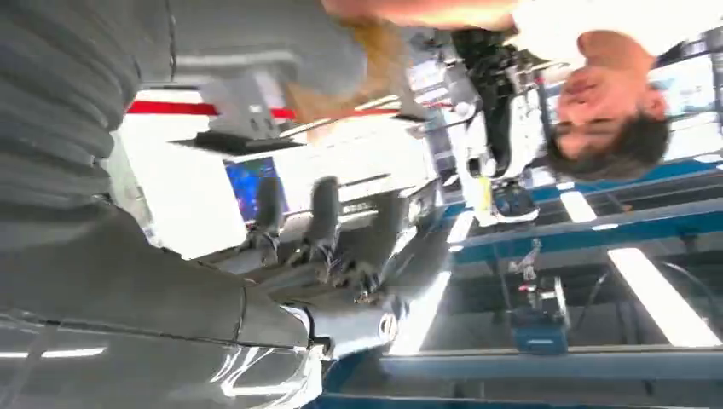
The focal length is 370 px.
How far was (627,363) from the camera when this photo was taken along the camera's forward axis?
1.95 metres

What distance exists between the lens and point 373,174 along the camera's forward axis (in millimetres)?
7321

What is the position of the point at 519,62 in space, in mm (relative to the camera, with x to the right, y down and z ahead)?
(756, -694, 1756)

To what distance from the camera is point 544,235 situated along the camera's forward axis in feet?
12.28

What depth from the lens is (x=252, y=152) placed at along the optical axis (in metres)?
1.26

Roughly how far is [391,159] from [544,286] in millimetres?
5537

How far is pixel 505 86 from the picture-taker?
174.3cm

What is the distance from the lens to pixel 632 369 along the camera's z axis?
1.94 m

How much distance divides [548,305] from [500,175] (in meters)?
0.76

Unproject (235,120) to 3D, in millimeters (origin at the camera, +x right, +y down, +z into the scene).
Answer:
(-447, -308, 1307)

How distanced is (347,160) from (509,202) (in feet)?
17.96

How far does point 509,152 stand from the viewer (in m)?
1.71

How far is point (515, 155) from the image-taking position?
1.74 meters

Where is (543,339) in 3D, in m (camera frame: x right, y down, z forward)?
(0.959, 0.699, 1.933)

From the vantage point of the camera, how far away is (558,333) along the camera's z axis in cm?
188.5
